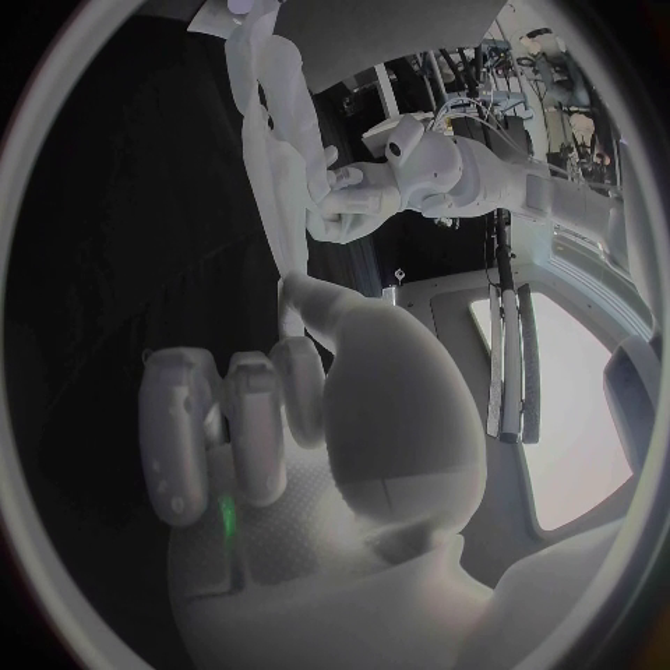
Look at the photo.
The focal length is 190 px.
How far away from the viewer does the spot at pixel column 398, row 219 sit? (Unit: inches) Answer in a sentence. The estimated depth of the spot at pixel column 398, row 219 from the camera is 93.9 in.
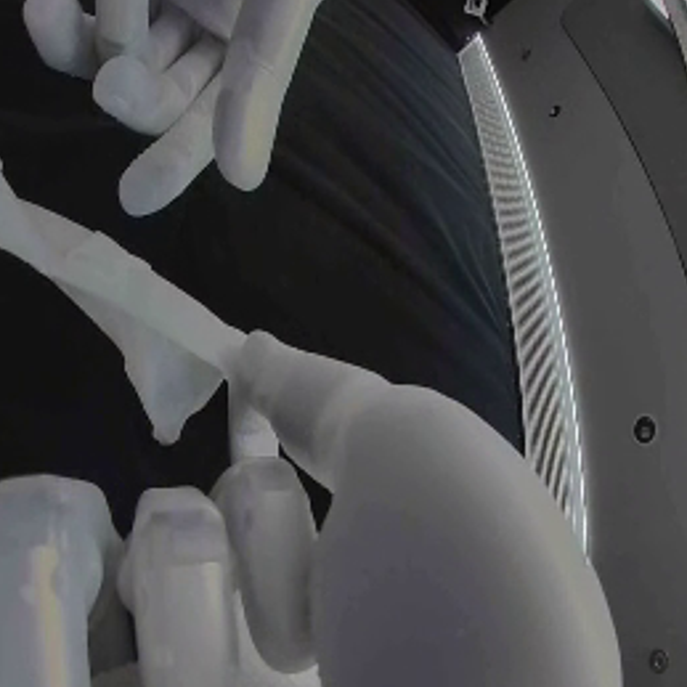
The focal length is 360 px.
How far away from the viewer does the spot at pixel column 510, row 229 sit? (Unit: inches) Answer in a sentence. The estimated depth of the spot at pixel column 510, row 229 from the camera is 65.6 in.
